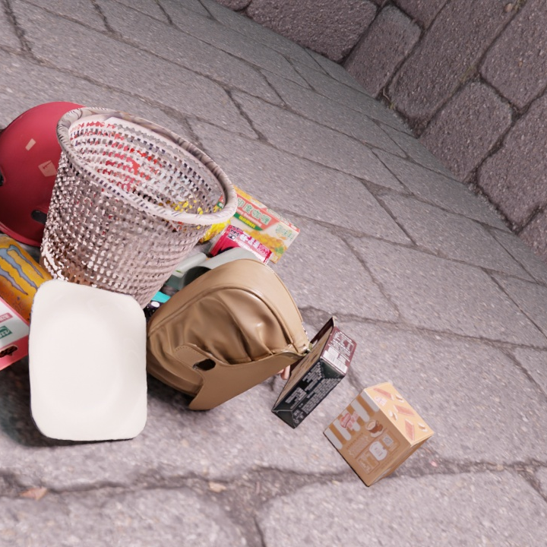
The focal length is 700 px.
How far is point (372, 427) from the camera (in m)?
0.913
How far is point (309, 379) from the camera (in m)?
0.936
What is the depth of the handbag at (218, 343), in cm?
81.3
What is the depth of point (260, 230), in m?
1.271
